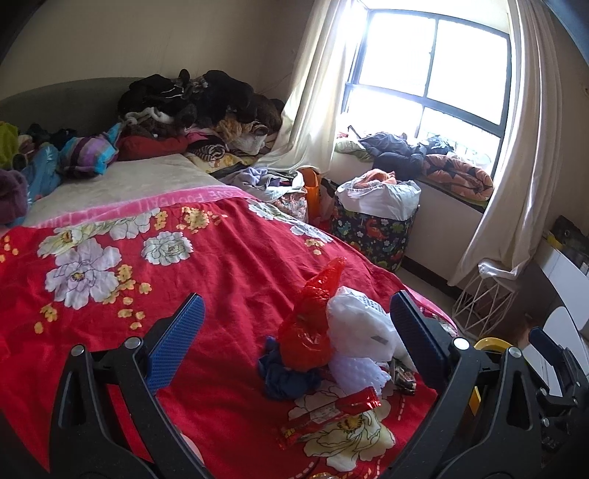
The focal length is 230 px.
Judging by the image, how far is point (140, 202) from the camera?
0.527 m

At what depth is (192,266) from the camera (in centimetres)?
36.6

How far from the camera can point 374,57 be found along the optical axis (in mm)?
1907

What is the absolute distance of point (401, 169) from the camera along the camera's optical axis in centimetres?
135.9

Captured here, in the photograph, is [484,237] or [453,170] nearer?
[484,237]

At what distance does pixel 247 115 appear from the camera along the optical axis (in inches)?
57.62

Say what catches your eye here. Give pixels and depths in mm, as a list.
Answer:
- red bedspread (228, 265): 384 mm

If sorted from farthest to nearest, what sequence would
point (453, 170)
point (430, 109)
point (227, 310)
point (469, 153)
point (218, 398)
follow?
point (430, 109)
point (469, 153)
point (453, 170)
point (227, 310)
point (218, 398)

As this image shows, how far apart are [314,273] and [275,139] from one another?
1576 mm

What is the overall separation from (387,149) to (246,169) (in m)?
1.031

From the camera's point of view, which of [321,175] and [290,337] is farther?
[321,175]

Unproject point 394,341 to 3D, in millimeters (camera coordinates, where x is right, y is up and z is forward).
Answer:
(97, -104, 188)

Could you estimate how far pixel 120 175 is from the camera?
0.794 m

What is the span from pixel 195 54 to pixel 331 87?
4.599 feet

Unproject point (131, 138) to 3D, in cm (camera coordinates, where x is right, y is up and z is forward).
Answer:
(-94.7, 55.9, 97.6)

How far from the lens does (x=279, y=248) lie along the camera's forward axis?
471 millimetres

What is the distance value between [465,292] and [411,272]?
0.449 meters

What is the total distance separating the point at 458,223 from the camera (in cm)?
121.9
